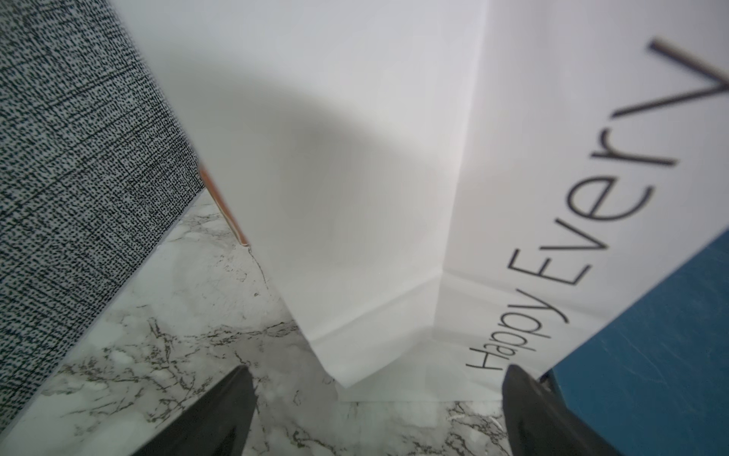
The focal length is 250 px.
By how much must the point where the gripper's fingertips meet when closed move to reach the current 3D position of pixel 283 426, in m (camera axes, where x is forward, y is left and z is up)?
(0.059, 0.053, -0.061)

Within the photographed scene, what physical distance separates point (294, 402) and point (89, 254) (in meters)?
0.260

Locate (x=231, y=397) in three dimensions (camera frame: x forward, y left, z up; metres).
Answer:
(0.079, 0.043, -0.048)

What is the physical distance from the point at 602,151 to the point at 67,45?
1.258ft

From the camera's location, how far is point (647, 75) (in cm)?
4.3

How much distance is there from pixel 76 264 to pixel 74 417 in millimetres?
149

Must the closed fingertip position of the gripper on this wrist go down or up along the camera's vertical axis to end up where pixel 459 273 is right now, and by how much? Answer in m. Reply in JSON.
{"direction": "up", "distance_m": 0.037}

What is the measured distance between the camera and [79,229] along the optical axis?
0.799 ft

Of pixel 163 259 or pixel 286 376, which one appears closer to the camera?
pixel 286 376

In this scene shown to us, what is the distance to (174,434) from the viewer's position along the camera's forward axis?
63 mm

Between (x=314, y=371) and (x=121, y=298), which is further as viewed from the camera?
(x=121, y=298)

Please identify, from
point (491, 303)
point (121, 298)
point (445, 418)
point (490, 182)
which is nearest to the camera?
point (490, 182)

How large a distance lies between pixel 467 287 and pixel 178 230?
0.931 feet

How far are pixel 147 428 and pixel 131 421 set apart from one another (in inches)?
0.47

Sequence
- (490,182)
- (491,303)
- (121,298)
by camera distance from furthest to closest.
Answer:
(121,298) → (491,303) → (490,182)

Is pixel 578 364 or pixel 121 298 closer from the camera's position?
pixel 578 364

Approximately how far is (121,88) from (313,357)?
1.088 feet

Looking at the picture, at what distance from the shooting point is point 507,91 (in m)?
0.049

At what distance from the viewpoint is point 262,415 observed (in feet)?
0.519

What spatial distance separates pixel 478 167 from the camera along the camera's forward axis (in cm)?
6.0

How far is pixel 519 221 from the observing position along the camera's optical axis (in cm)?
6.6

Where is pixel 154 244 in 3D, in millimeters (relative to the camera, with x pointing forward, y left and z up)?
(319, 270, -16)

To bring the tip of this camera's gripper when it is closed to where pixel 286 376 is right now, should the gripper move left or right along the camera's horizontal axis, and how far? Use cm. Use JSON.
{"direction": "left", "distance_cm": 5.6}

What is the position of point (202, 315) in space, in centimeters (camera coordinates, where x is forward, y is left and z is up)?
(20.0, 13.1, -6.2)

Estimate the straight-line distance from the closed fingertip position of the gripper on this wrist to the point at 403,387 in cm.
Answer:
8.0

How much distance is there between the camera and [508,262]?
0.253ft

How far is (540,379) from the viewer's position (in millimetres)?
165
